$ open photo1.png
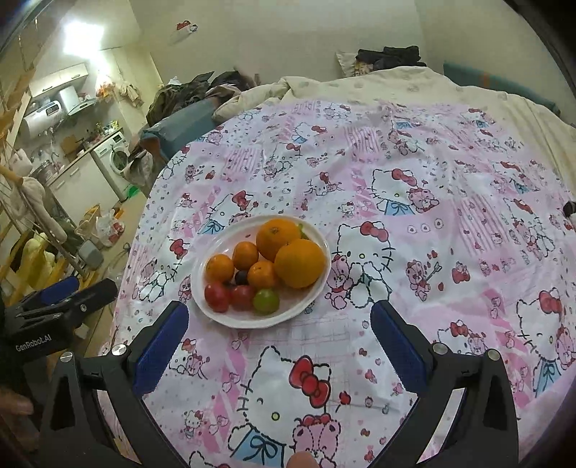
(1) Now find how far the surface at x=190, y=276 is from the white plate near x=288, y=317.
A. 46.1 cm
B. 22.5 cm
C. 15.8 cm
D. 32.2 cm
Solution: C.
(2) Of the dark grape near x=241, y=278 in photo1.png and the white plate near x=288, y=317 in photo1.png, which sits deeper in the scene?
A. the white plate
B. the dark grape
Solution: B.
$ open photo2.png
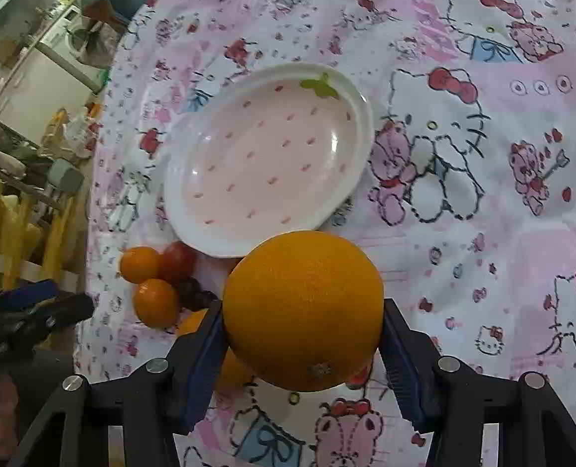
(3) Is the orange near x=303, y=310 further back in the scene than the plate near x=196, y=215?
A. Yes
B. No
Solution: B.
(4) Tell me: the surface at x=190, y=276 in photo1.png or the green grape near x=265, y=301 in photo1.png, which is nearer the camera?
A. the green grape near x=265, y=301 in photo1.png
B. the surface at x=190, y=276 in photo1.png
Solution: A.
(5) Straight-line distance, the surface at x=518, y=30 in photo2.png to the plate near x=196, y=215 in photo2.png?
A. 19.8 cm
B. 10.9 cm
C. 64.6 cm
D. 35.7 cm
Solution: D.
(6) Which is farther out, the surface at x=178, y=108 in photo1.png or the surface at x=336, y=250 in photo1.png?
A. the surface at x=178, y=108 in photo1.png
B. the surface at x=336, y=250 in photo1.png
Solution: A.
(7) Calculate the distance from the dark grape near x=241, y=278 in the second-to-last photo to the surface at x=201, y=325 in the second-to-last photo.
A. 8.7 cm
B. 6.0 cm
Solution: A.
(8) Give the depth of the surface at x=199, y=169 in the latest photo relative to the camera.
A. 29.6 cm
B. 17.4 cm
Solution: A.
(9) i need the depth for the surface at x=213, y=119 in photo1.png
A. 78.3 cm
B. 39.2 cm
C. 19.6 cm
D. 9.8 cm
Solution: A.
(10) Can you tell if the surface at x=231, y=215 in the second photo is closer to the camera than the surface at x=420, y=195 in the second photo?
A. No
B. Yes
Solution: A.
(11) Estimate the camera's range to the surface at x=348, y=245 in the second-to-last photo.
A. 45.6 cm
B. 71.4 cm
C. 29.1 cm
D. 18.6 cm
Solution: C.
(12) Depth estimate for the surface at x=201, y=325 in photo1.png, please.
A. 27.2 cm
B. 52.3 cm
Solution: A.
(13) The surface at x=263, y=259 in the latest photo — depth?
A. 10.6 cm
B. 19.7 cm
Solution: A.
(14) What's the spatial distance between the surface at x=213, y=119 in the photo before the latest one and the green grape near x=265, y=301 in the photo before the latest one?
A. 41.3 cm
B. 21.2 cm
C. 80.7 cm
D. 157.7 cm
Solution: C.
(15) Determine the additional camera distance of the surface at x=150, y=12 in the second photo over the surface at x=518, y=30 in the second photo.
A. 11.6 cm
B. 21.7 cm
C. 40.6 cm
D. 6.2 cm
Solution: B.
